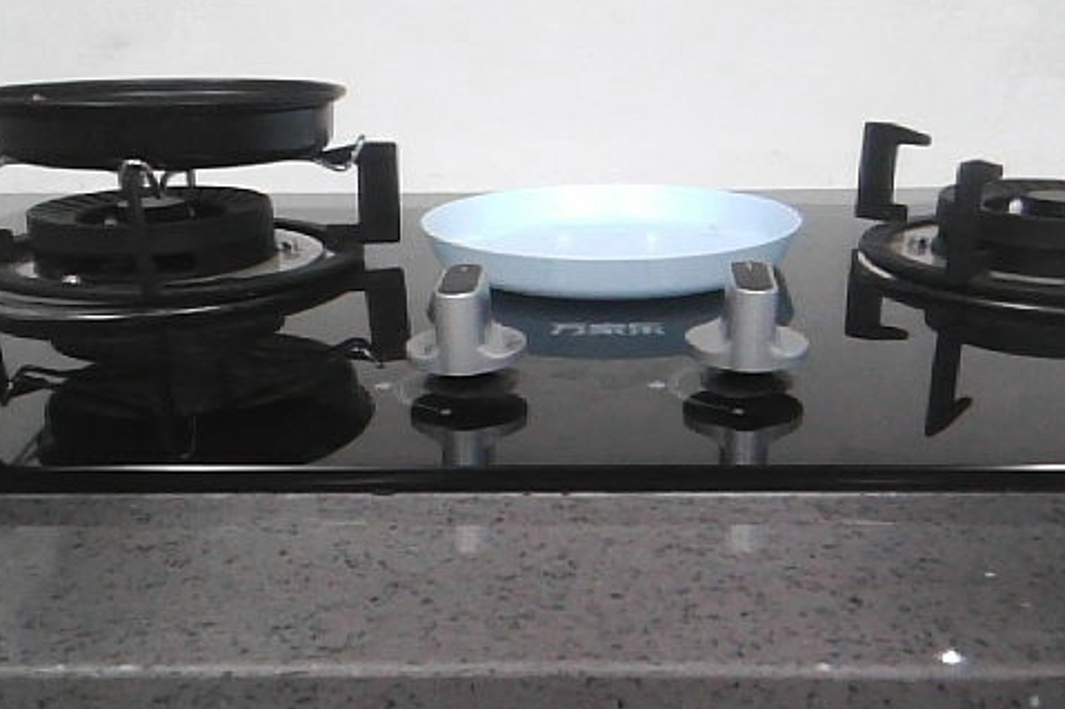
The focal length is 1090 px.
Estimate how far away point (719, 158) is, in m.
0.78
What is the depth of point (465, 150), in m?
0.78
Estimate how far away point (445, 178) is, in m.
0.79
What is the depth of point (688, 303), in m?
0.47
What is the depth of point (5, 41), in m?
0.76
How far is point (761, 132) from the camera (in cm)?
76.9
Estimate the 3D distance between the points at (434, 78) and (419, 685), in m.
0.62
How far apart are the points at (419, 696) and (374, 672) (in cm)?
1.1
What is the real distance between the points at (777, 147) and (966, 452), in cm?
28.1
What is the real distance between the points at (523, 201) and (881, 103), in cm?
30.8
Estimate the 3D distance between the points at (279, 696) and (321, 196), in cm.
62.4
